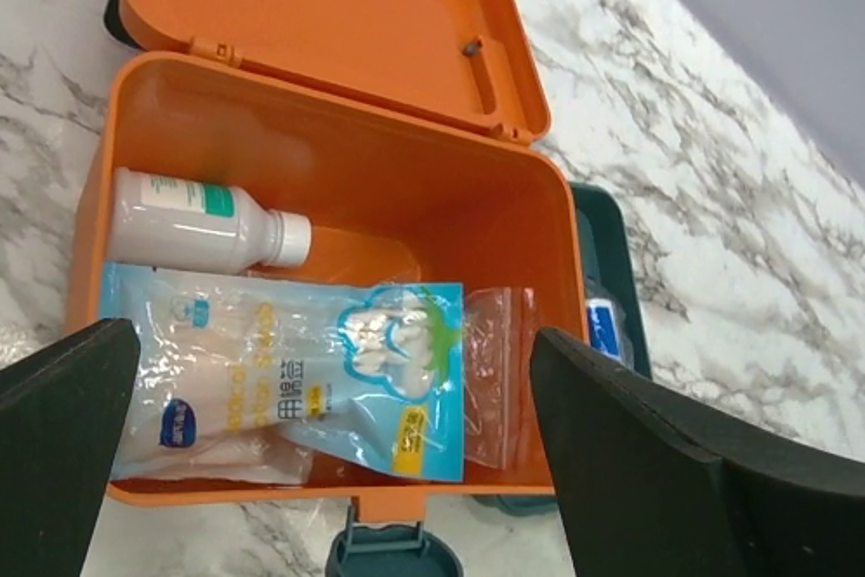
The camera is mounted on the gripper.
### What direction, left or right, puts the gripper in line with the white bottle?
left

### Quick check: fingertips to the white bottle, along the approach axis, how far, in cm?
13.3 cm

